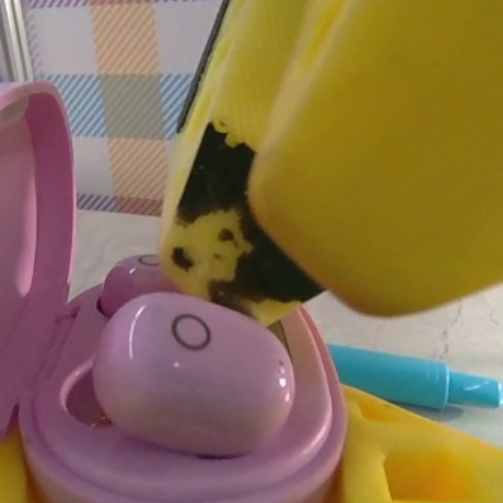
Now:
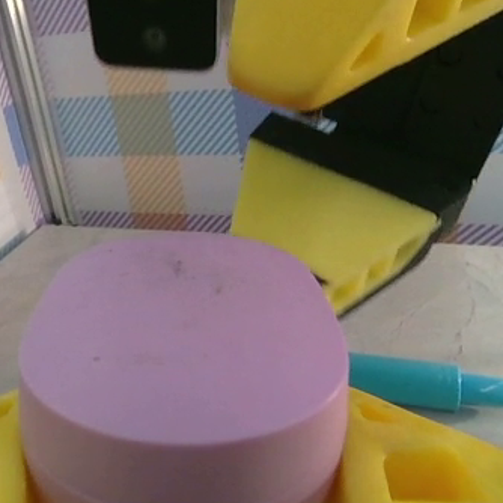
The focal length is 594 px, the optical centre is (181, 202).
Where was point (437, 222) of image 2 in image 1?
moved
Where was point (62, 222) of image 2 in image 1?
hidden
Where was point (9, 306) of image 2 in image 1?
out of view
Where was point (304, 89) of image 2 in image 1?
moved
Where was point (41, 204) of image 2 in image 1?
hidden
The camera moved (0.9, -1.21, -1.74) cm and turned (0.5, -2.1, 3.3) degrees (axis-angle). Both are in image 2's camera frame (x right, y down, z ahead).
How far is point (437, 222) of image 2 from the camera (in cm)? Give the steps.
Same point in image 1: it moved, so can't triangulate
Depth by eye ≈ 15.7 cm
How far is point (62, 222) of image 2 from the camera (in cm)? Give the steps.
Same point in image 1: hidden, so can't triangulate
Depth by eye ≈ 89.7 cm
